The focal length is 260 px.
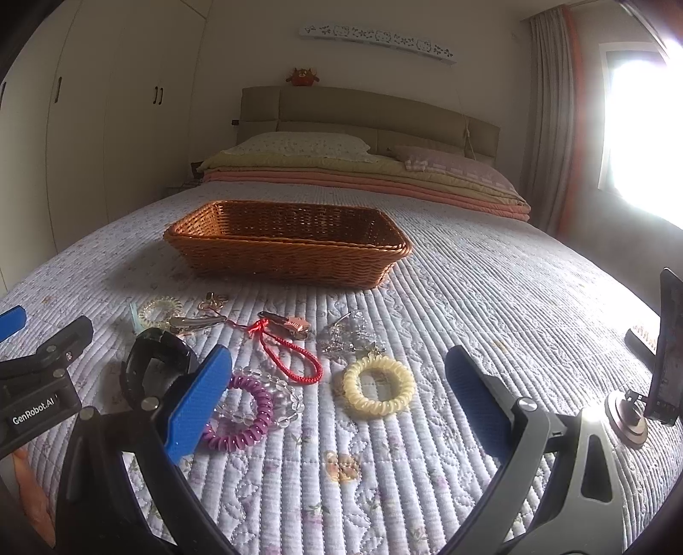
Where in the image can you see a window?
(640,128)

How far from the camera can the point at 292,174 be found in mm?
1119

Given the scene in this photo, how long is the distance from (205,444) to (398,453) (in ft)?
0.392

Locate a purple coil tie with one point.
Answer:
(243, 414)

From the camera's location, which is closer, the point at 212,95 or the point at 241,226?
the point at 241,226

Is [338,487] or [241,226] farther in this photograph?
[241,226]

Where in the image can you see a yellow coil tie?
[378, 387]

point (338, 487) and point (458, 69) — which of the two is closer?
point (338, 487)

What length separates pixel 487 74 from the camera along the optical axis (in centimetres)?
140.0

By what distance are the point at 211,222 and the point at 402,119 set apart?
163.8 cm

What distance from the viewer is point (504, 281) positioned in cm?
40.1

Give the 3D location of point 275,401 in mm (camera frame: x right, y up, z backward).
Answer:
(-45, -85, -163)

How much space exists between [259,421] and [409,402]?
0.351 feet

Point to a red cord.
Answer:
(295, 354)

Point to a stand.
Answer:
[666, 354]

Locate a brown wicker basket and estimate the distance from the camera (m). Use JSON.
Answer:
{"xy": [290, 248], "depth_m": 0.253}

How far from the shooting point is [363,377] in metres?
0.197

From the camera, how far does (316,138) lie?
3.933 feet

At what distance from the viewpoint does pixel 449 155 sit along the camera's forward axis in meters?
1.236

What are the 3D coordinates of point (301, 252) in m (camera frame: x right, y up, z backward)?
(-0.038, 0.025, -0.256)

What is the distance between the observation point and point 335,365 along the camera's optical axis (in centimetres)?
20.5

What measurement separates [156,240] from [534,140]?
2528mm

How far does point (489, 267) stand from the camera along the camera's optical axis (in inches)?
17.65
